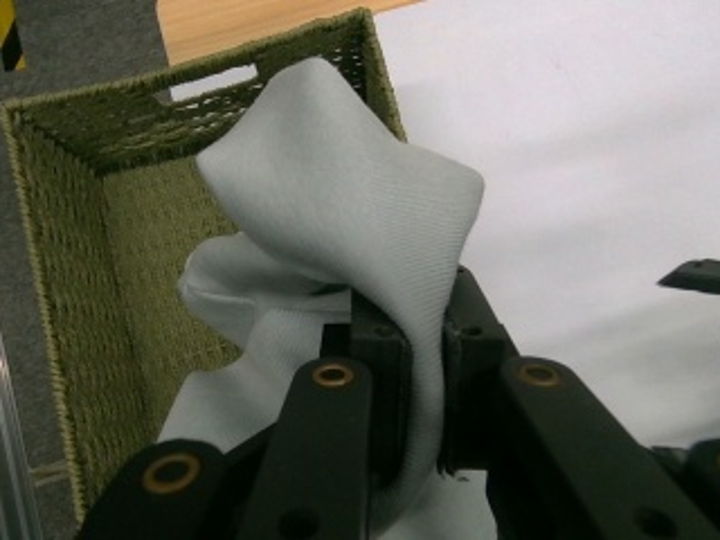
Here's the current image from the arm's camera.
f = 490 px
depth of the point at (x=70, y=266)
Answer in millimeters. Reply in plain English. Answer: In this image, the depth of the point at (x=70, y=266) is roughly 353 mm.
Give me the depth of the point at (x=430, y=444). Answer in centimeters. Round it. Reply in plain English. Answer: From where the picture was taken, the point at (x=430, y=444) is about 8 cm away.
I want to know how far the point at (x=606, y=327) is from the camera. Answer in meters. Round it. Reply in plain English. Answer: Looking through the camera, the point at (x=606, y=327) is about 0.43 m away.
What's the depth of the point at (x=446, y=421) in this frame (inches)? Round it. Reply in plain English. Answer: In this image, the depth of the point at (x=446, y=421) is roughly 3 in.
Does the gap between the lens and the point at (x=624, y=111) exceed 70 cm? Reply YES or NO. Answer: NO
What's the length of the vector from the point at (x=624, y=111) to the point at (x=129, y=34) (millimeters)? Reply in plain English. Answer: The actual distance between the point at (x=624, y=111) and the point at (x=129, y=34) is close to 1127 mm.
